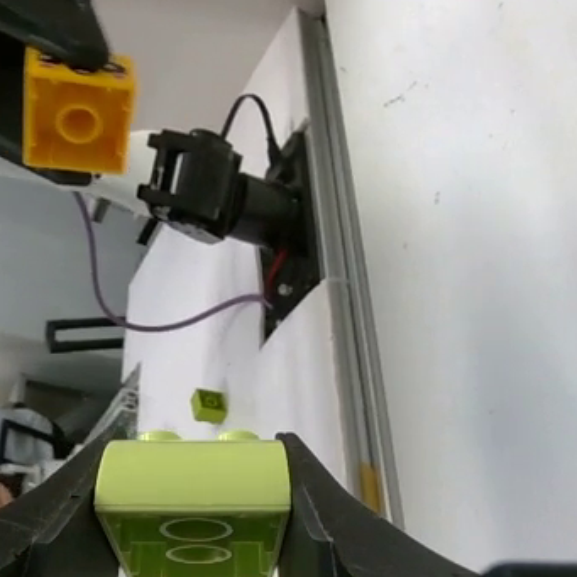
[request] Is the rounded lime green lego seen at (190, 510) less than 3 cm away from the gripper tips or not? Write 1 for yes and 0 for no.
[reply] 0
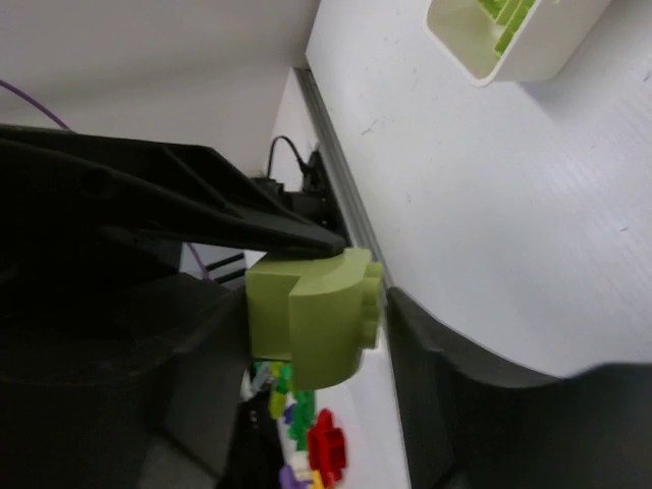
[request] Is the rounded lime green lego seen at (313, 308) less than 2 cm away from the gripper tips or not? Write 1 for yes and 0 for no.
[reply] 0
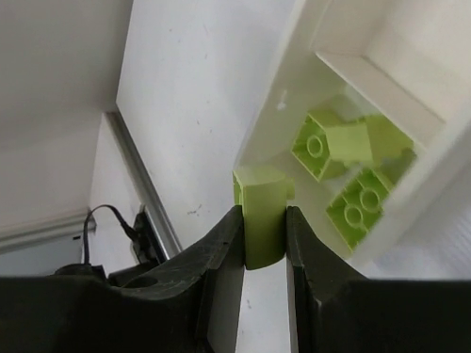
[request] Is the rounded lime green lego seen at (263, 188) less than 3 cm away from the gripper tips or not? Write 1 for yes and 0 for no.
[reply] 1
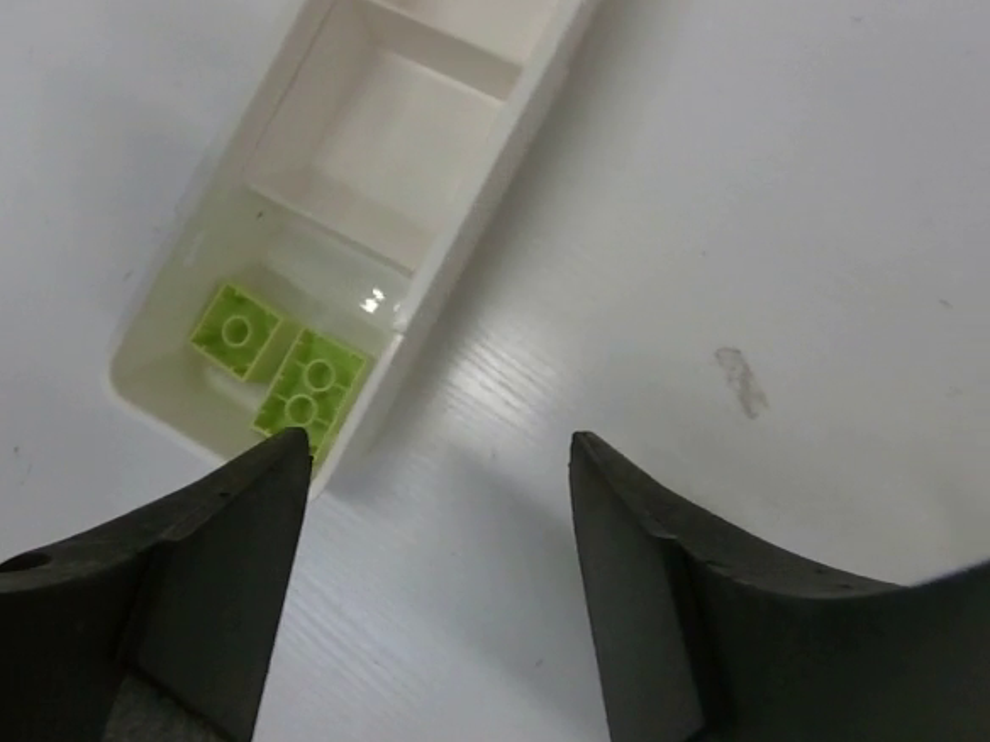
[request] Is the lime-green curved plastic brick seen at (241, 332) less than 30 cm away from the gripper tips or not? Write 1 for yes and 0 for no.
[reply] 1
